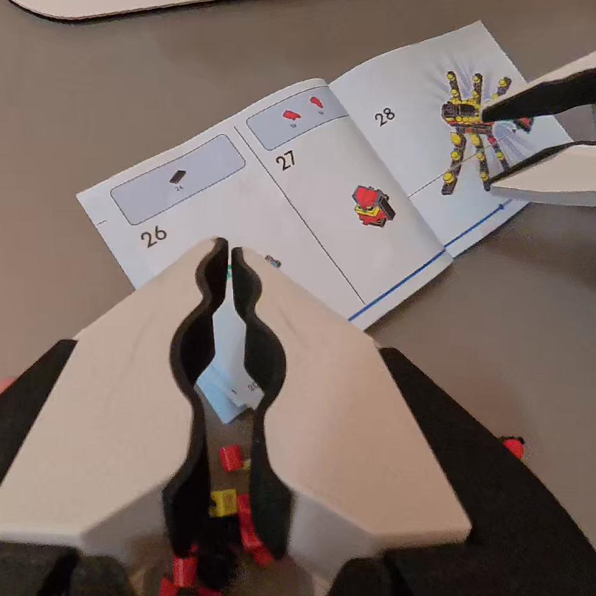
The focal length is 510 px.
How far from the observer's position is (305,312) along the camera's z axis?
10.6cm

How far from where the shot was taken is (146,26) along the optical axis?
222mm

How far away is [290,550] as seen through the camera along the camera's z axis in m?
0.076

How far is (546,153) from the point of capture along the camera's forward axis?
18.9 centimetres
